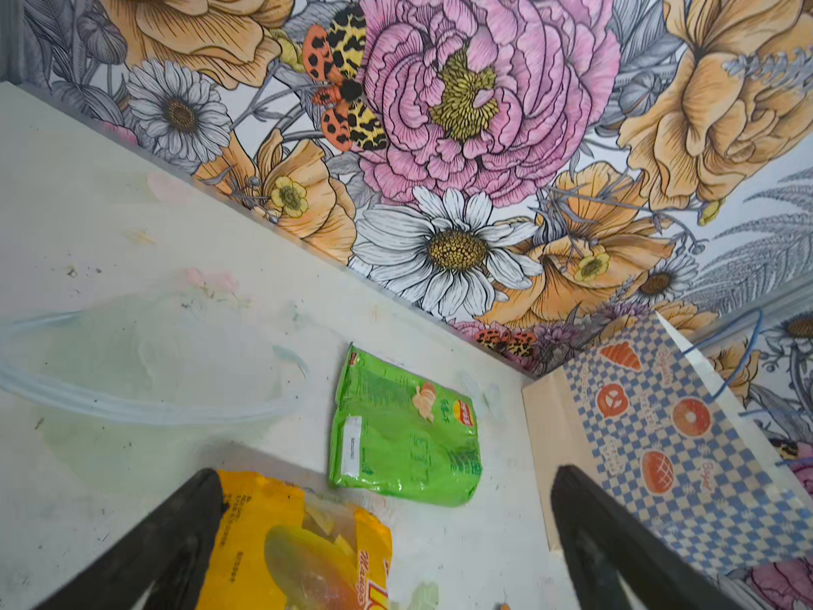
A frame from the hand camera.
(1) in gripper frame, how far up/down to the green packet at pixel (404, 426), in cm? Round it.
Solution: 24 centimetres down
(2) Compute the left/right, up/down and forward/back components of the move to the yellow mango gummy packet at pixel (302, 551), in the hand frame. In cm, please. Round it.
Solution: 6 centimetres left, 18 centimetres down, 8 centimetres forward
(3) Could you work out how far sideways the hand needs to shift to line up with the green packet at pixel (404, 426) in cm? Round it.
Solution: 2 centimetres right
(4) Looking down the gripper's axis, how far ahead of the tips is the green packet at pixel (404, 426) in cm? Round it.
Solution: 25 centimetres
